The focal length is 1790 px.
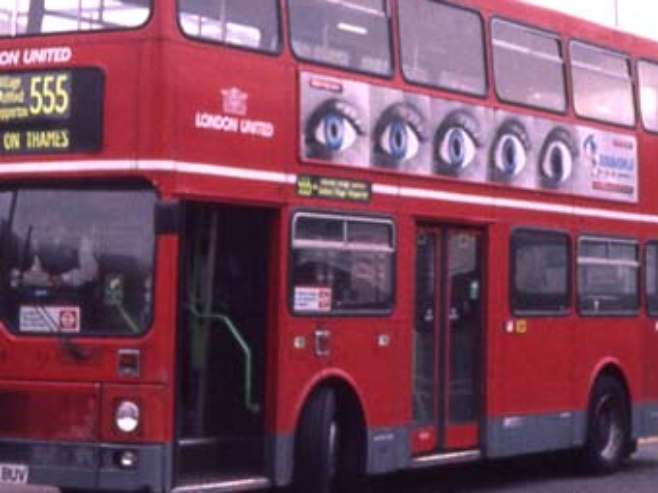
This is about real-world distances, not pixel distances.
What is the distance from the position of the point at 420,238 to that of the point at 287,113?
222 centimetres

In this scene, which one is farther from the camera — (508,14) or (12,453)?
(508,14)

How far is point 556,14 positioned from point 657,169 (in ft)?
8.00

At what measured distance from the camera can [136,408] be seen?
1232cm

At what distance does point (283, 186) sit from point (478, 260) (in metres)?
3.09

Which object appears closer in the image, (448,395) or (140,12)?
(140,12)

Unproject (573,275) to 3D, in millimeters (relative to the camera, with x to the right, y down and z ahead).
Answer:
(2413, 286, 17582)

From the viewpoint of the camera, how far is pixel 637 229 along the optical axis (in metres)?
18.7

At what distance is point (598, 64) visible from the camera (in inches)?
715

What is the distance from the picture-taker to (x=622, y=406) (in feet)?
61.3

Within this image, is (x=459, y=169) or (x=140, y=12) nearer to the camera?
(x=140, y=12)

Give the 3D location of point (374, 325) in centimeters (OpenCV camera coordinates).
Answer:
(37, 65, 1461)

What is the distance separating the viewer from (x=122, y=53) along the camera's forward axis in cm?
1246

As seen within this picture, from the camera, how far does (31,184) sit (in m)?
12.8

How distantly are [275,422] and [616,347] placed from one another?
6067 mm

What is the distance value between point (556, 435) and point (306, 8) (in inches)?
220

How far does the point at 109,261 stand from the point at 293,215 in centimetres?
171

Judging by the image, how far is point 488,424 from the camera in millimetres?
16214

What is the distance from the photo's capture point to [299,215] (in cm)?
1370

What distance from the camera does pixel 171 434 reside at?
40.7 feet

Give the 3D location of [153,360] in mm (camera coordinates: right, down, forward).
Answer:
(-1206, 786, 12345)
